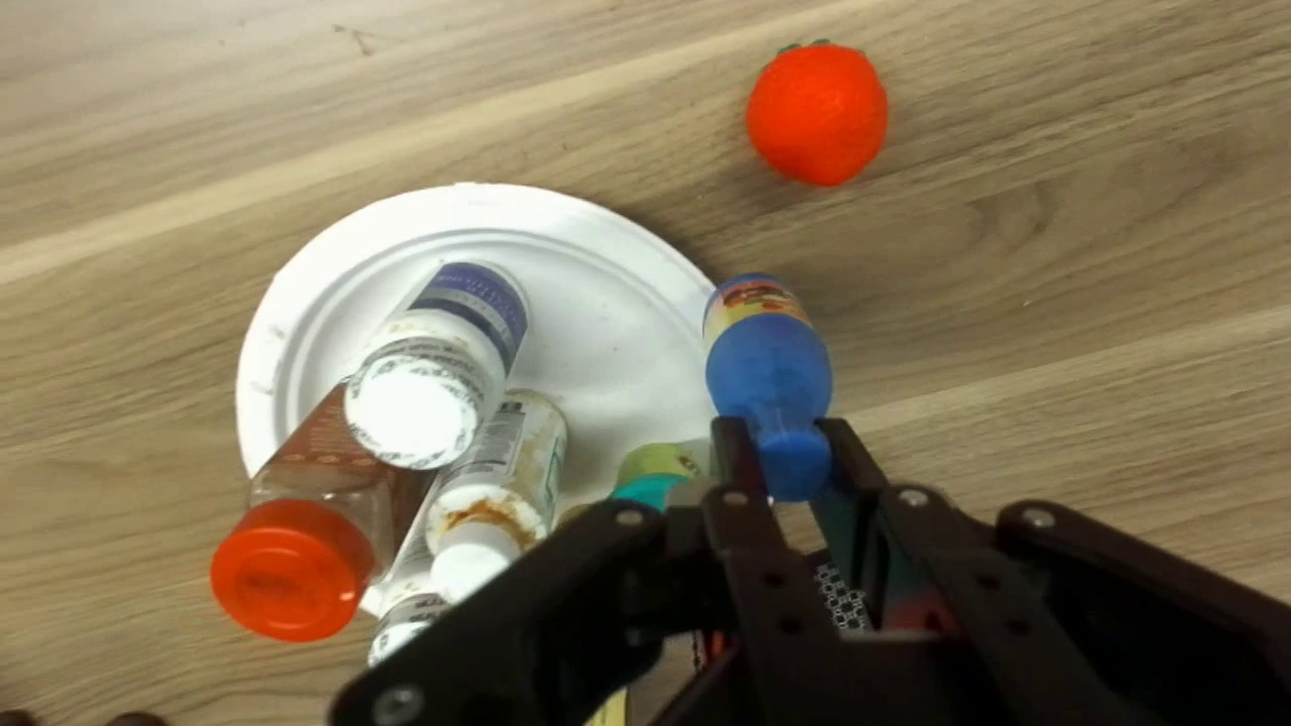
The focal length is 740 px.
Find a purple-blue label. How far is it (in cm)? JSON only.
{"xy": [472, 301], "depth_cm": 24.9}
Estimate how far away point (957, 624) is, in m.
0.09
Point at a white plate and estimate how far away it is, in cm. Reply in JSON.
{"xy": [625, 333], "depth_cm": 29.7}
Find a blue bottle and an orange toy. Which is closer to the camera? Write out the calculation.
Blue bottle: at (769, 367), depth ≈ 18.7 cm
Orange toy: at (818, 114), depth ≈ 22.5 cm
Compare the depths: 18.7 < 22.5
Closer: blue bottle
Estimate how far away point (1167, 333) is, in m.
0.30
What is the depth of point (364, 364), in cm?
21.7
